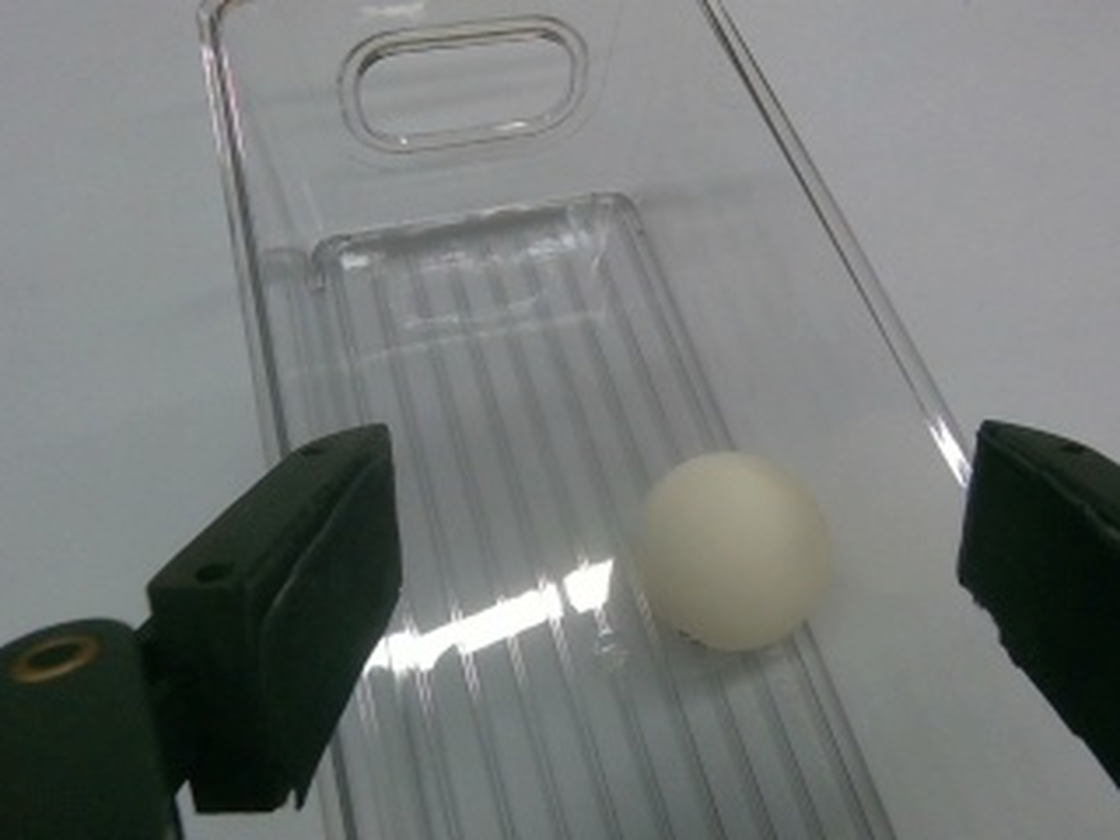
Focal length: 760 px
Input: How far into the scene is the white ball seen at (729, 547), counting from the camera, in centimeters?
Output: 14.4 centimeters
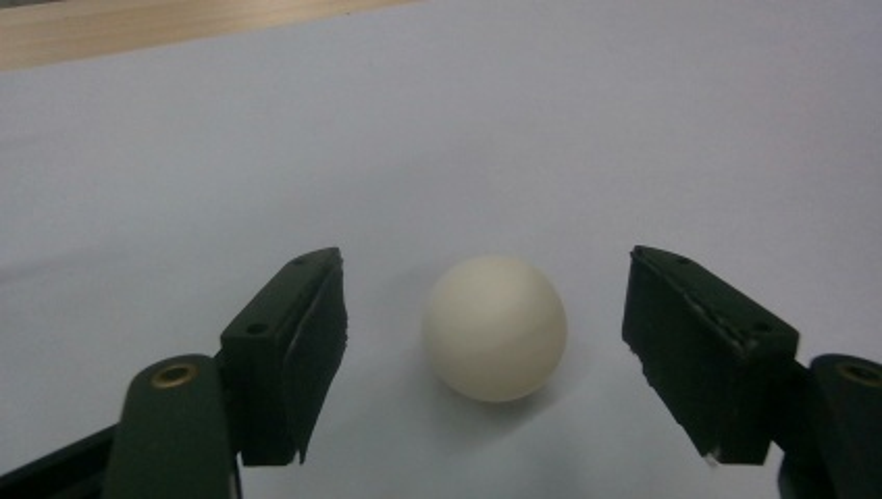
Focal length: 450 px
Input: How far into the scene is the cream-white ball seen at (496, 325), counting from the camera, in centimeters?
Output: 11.2 centimeters
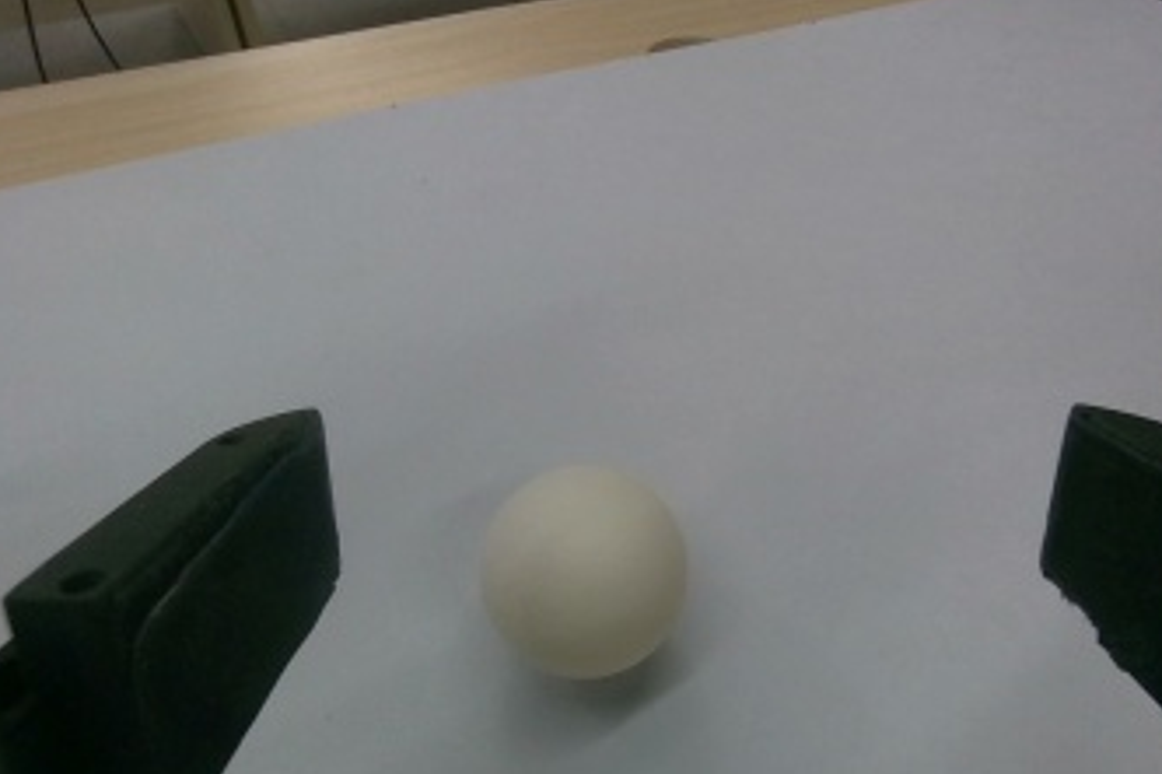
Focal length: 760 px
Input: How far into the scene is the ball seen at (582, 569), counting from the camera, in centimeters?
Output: 13.3 centimeters
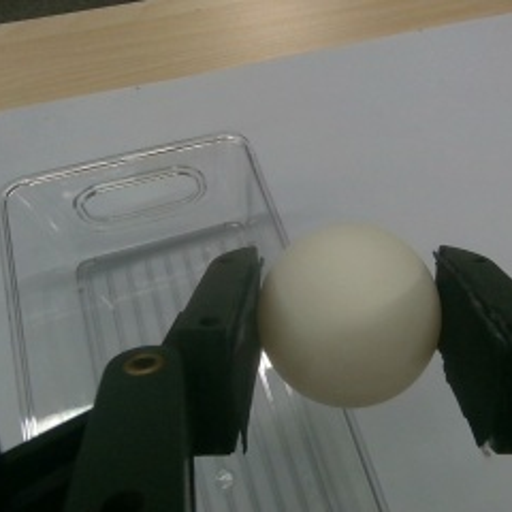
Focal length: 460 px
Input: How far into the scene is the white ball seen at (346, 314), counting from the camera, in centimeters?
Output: 8.6 centimeters
